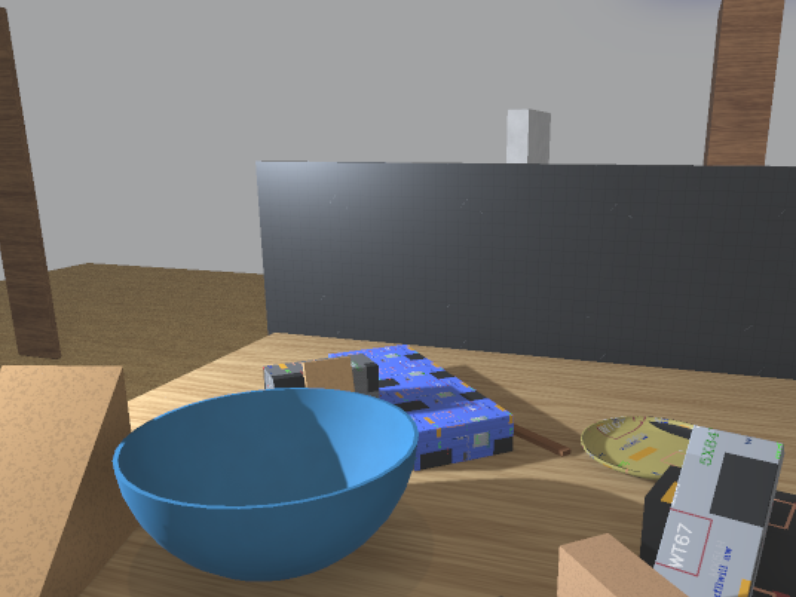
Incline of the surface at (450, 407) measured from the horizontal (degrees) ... 0
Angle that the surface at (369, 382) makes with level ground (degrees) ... 90
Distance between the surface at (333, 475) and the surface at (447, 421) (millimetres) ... 121
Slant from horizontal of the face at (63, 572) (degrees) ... 90
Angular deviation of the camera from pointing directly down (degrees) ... 78
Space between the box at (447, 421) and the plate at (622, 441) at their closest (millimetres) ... 62
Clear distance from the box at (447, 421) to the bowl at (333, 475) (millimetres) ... 57
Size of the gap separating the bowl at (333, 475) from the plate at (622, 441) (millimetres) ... 187
